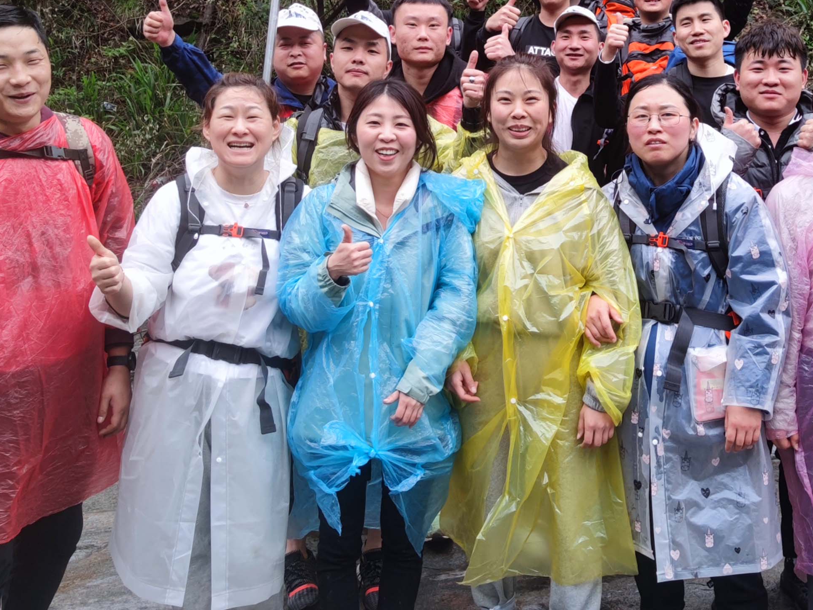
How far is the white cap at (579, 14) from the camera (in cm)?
525.0
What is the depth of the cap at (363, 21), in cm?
440.0
